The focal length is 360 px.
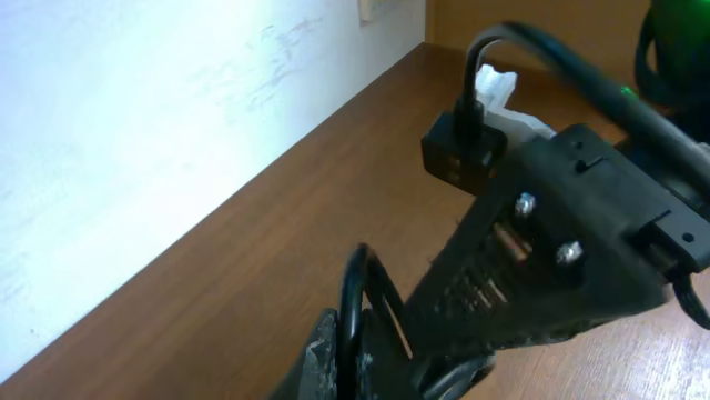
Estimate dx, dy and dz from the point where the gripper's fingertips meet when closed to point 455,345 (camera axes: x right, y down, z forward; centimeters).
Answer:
(4.0, 2.2, 4.4)

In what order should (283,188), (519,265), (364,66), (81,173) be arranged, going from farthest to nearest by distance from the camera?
(364,66) → (283,188) → (81,173) → (519,265)

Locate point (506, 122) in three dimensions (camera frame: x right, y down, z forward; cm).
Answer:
(7.7, -4.0, 18.3)

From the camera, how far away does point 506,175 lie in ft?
0.451

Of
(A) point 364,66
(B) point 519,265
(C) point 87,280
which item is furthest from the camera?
(A) point 364,66

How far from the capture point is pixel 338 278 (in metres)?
0.482

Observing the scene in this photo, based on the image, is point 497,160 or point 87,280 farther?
point 87,280

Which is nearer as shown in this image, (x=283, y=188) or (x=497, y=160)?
(x=497, y=160)

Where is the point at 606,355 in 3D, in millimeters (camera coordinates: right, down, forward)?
(270, 166, 384)

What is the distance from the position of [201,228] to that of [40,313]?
0.705 ft

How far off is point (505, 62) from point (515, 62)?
21mm

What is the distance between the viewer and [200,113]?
0.499 meters

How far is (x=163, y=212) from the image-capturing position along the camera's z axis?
0.515 meters

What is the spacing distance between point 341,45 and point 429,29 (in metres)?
0.326

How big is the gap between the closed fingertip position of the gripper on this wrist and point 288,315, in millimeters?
385

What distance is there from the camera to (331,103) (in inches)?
28.04

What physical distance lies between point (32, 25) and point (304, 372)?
44.0cm

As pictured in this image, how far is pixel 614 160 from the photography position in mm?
129

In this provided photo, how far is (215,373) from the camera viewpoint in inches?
16.34

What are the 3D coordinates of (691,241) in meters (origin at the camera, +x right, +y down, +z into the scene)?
(0.107, 0.013, 0.114)

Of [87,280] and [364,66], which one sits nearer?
[87,280]

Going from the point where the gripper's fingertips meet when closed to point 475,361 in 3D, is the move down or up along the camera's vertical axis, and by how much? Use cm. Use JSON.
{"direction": "down", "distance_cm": 3.9}

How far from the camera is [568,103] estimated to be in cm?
67.6

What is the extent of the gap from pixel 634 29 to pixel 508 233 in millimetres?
727

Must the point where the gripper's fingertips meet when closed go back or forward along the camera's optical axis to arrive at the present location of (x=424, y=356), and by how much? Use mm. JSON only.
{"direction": "forward", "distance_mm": 56}

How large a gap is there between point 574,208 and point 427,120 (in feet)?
1.934

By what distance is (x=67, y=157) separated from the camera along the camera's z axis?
39.3 centimetres
